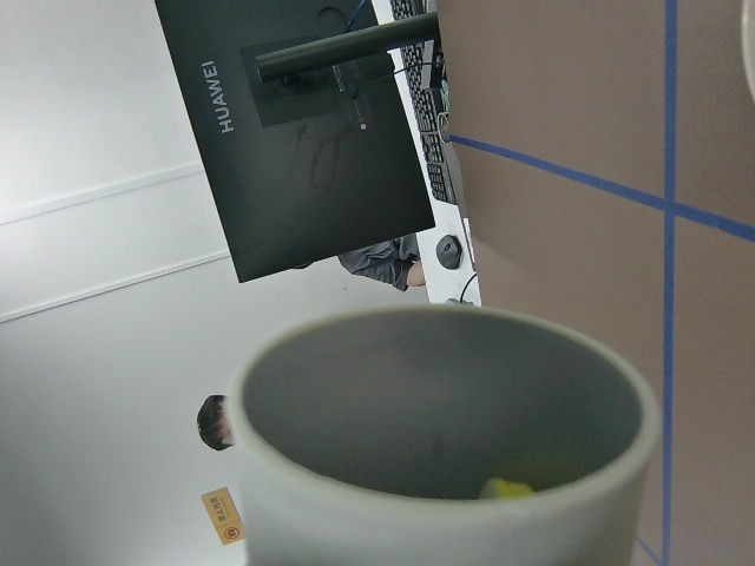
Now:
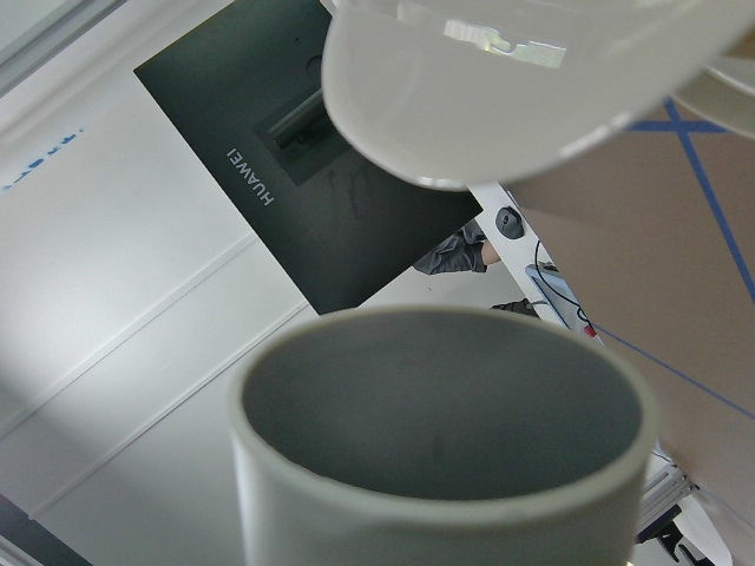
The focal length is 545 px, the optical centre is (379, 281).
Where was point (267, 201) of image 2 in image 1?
[225, 128]
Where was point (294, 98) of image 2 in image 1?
[294, 38]
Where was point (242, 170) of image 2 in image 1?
[211, 86]
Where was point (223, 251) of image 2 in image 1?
[154, 172]
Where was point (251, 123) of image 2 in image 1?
[240, 43]
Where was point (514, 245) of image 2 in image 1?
[445, 275]
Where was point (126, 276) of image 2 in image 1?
[39, 156]
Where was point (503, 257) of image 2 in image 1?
[428, 283]
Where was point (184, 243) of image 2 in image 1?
[115, 147]
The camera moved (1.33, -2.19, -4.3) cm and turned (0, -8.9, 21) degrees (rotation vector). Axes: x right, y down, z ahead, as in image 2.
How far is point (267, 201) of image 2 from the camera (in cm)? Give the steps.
In image 1: (225, 128)
Lens distortion: small
Without the rotation = (225, 128) rotated by (0, 8.9, -21) degrees = (269, 182)
Parallax in y = 182 - 201 = -19 px
Pixels from centre = 182 - 281 = -99 px
Depth = (focal length * move down - pixels from centre * move ahead) / parallax = (545 * (-2.19) - (-99) * (-4.3)) / (-19) = (-1193.55 - 425.7) / (-19) = -1619.25 / (-19) = 85.2 cm
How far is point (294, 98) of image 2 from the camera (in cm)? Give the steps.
In image 1: (294, 38)
Lens distortion: small
Without the rotation = (294, 38) rotated by (0, 8.9, -21) degrees = (298, 74)
Parallax in y = 74 - 98 = -24 px
Pixels from centre = 74 - 281 = -207 px
Depth = (focal length * move down - pixels from centre * move ahead) / parallax = (545 * (-2.19) - (-207) * (-4.3)) / (-24) = (-1193.55 - 890.1) / (-24) = -2083.65 / (-24) = 86.8 cm
